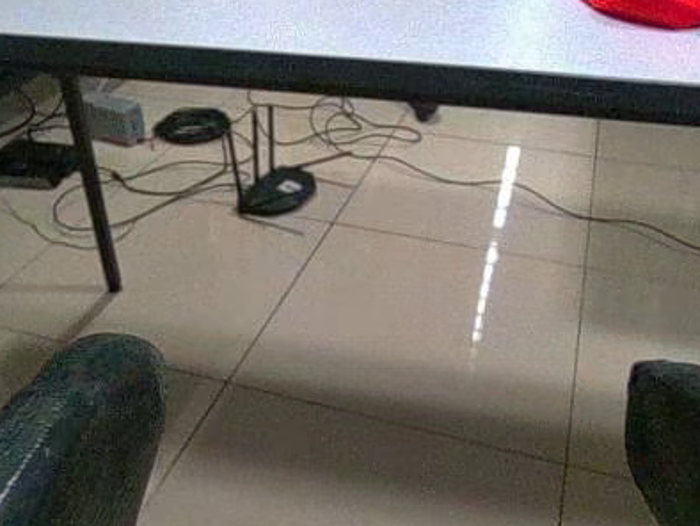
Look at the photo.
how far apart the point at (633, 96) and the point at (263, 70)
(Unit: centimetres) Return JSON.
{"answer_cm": 20.6}

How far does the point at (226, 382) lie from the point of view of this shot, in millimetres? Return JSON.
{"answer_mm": 1151}

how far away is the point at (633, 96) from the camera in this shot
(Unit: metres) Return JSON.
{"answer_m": 0.393}

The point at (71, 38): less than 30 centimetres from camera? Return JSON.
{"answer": false}

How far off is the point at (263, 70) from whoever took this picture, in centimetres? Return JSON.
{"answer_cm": 42.7}

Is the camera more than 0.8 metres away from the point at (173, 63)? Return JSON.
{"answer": false}

